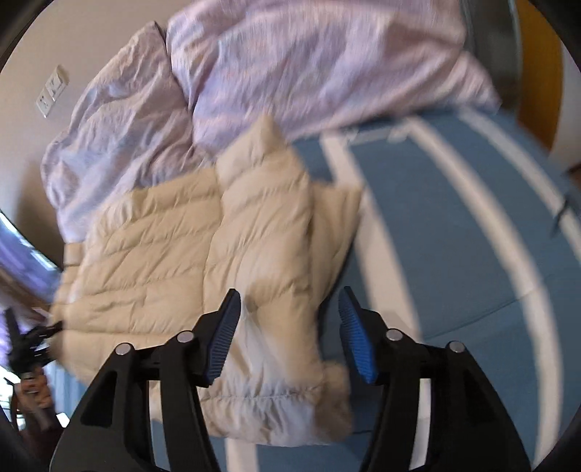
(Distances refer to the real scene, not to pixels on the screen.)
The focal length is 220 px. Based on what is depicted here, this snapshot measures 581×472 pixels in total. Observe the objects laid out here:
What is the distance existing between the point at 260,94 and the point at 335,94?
0.117 m

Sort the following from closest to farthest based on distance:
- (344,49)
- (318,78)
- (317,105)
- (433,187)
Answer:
(433,187) → (344,49) → (318,78) → (317,105)

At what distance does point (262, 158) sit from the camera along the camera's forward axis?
0.203 m

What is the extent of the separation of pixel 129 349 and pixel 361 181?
257 mm

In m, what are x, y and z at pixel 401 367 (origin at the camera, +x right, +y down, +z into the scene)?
(0.036, 0.043, 0.057)

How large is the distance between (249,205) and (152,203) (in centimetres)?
13.6

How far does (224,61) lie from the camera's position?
10.35 inches

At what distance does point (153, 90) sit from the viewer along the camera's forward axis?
30.7 centimetres

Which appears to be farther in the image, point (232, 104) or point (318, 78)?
point (232, 104)

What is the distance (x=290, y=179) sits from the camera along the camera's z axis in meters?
0.181

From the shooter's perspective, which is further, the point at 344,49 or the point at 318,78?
the point at 318,78

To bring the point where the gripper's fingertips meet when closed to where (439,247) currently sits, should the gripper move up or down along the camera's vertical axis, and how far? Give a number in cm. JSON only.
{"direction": "up", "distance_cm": 2.6}

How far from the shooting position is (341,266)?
0.591 feet

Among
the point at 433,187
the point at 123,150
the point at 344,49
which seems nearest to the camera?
the point at 433,187

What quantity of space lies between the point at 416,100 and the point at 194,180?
13.96 inches

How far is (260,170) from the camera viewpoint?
198 mm

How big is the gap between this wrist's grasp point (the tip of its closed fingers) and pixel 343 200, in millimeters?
104

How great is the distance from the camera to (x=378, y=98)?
0.911ft

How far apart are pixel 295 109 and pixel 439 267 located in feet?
0.988

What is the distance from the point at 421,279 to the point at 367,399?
0.104 m

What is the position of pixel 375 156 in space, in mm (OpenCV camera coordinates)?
(111, -103, 263)

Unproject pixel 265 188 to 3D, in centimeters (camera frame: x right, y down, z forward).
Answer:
(-2.0, -3.9, 18.4)

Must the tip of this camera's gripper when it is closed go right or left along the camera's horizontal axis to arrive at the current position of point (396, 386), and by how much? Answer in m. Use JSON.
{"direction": "right", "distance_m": 0.031}

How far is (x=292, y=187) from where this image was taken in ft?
0.576

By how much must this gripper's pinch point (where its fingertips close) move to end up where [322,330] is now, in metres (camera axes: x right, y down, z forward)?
(0.025, 0.037, 0.033)

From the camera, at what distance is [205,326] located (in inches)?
3.25

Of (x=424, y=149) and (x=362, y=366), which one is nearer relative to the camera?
(x=362, y=366)
